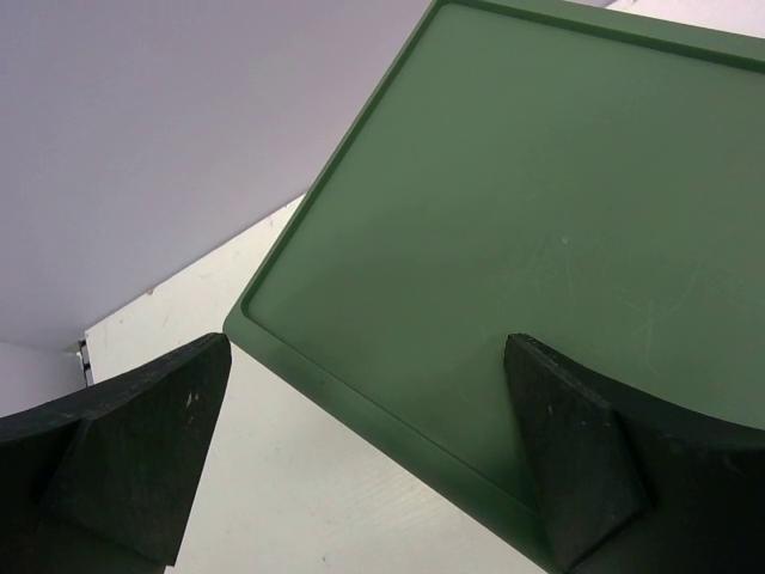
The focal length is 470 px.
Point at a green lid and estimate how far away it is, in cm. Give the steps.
Location: (548, 173)
Opposite edges: (424, 480), (720, 32)
Size in pixels = √((720 − 424)² + (480 − 32)²) = 537 px
Actual size ≈ 18.6 cm
Depth = focal length × actual size ÷ size in pixels = 470 × 18.6 ÷ 537 = 16.3 cm
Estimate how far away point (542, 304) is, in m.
0.155
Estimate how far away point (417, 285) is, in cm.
16.9
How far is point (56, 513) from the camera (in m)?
0.074
